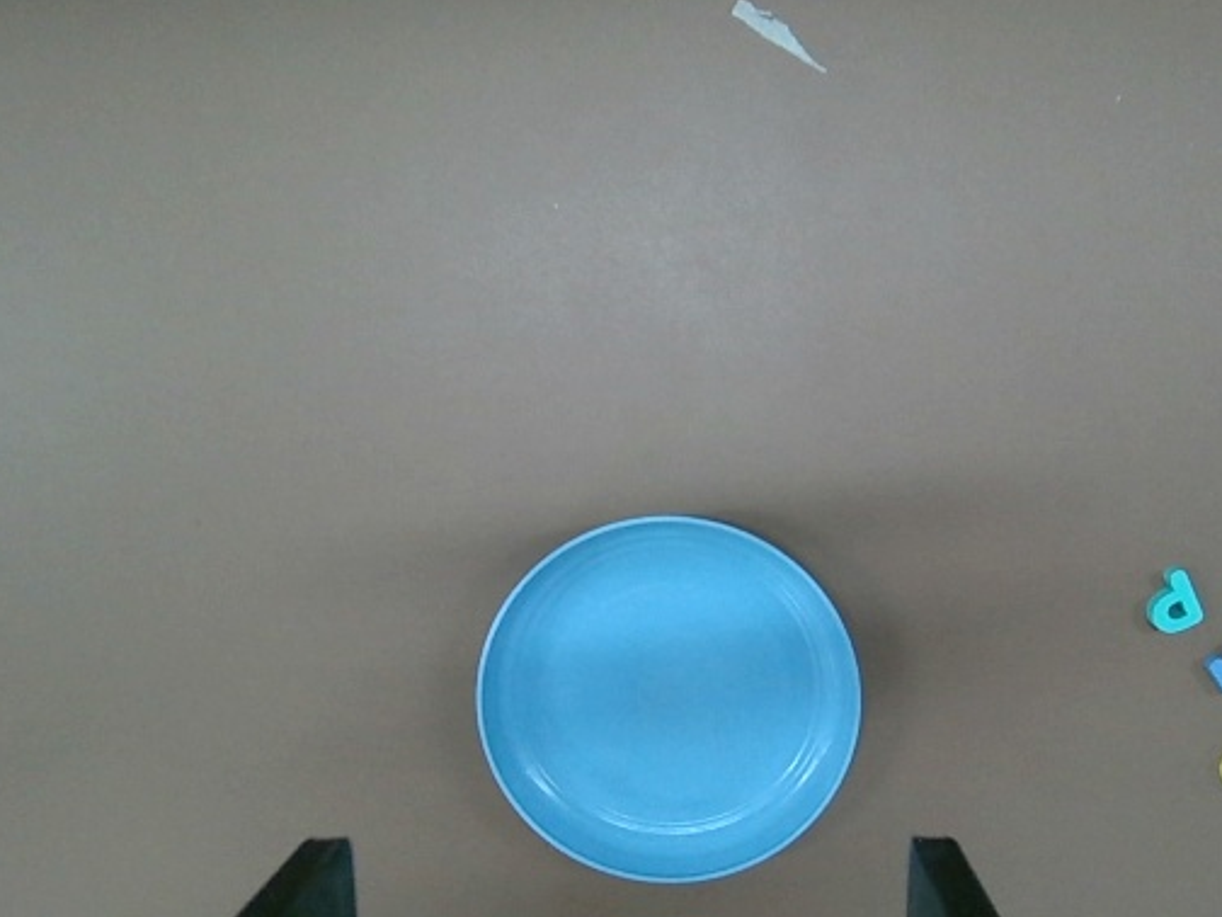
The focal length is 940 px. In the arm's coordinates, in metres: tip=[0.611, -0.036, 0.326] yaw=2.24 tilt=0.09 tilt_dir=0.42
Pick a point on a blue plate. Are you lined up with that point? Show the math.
Blue plate: at (670, 697)
Going straight down, the gripper lands at: (686, 521)
Error right in the picture ≈ -0.012 m
Error up in the picture ≈ -0.099 m
Picture right, in the arm's axes = (cos(yaw), sin(yaw)) = (cos(2.24), sin(2.24)) = (-0.620, 0.784)
Picture up, in the arm's axes = (-sin(yaw), cos(yaw)) = (-0.784, -0.620)
Move = error right · picture right + error up · picture up = -0.012 · (-0.620, 0.784) + (-0.099) · (-0.784, -0.620) = (0.085, 0.052) m
New position = tip + move = (0.611, -0.036) + (0.085, 0.052) = (0.696, 0.016) m
Distance to move = √(0.085² + 0.052²) = 0.100 m
Lined up (within 0.02 m)? 0.100 ≥ 0.02, so no
